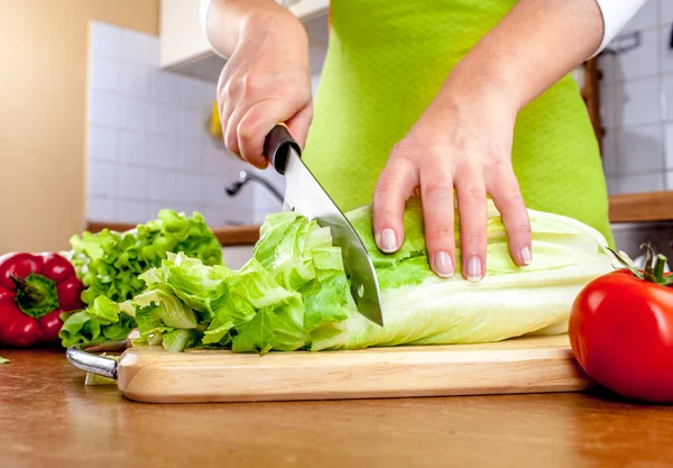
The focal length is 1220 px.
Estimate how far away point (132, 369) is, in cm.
84.9
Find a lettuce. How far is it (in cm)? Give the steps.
Location: (325, 302)
Opposite edges: (88, 311), (612, 266)
Size in pixels = √((612 - 88)² + (311 - 266)²) = 526 px
Real size ≈ 40.2 cm
Distance from the camera = focal length × real size / size in pixels = 1220 × 40.2 / 526 = 93.2 cm
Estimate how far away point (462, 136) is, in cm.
94.9
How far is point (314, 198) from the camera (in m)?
0.964
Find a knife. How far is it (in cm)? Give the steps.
Location: (324, 216)
Opposite edges: (270, 132), (383, 323)
Size in pixels = √((383 - 270)² + (323 - 132)²) = 222 px
Real size ≈ 17.2 cm
Distance from the camera = focal length × real size / size in pixels = 1220 × 17.2 / 222 = 94.5 cm
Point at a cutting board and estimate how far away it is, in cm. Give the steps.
Location: (353, 372)
Opposite edges: (118, 378), (579, 368)
Size in pixels = √((579 - 118)² + (378 - 368)²) = 461 px
Real size ≈ 32.4 cm
Distance from the camera = focal length × real size / size in pixels = 1220 × 32.4 / 461 = 85.7 cm
